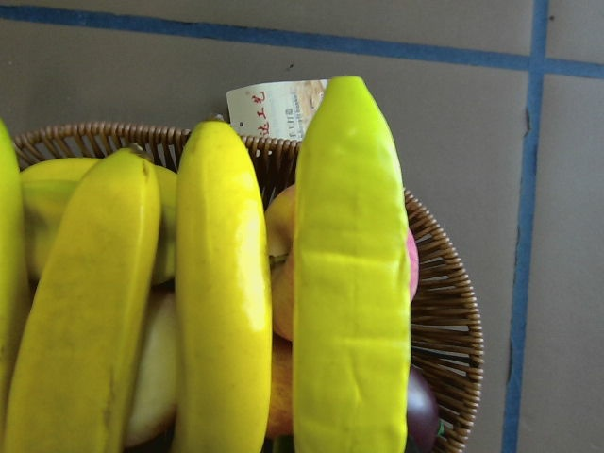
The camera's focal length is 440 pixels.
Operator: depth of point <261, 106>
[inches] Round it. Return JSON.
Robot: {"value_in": 10}
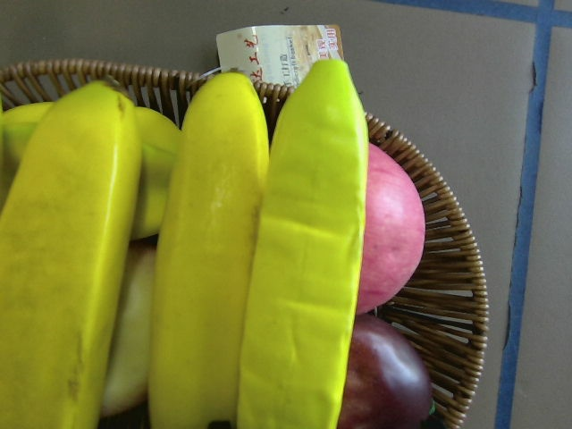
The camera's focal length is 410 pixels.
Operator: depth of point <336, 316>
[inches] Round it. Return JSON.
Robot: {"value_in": 5}
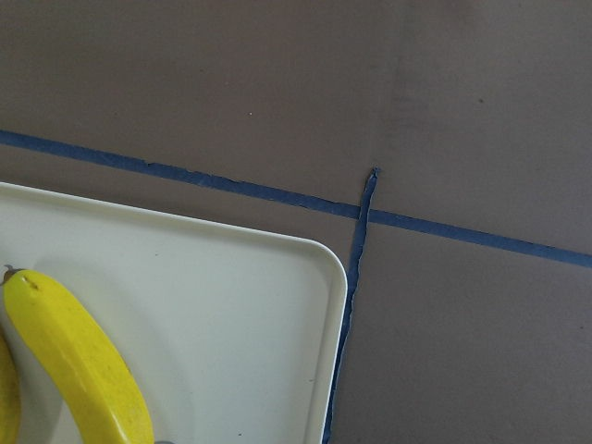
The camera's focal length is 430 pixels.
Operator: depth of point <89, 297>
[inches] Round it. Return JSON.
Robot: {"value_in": 12}
